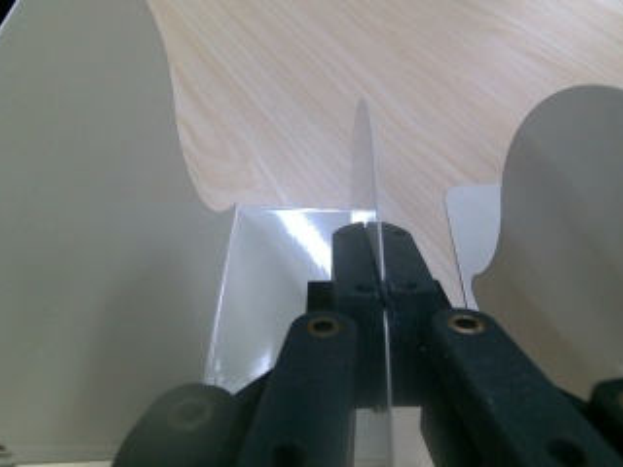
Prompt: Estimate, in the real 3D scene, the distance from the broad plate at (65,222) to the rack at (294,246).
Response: 154 mm.

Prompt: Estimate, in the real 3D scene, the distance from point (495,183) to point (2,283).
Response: 253 mm.

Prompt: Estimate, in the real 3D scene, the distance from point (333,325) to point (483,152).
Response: 239 mm.

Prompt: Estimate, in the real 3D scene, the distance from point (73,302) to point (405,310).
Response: 87 mm.

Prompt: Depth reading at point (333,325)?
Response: 73 mm.

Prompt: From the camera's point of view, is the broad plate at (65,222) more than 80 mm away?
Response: Yes.

